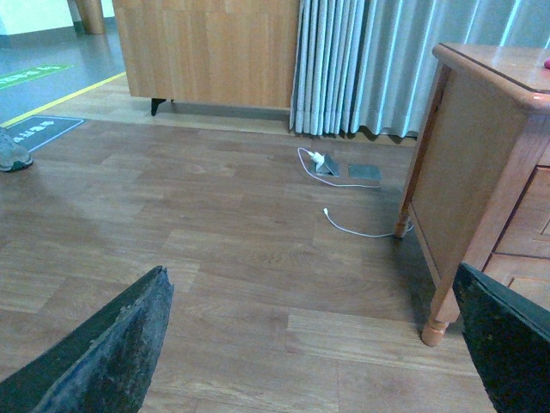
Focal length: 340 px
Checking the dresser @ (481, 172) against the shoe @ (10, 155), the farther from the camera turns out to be the shoe.
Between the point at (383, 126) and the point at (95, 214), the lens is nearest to the point at (95, 214).
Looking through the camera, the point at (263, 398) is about 0.62 metres away.
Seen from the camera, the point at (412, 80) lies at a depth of 1.53 metres.
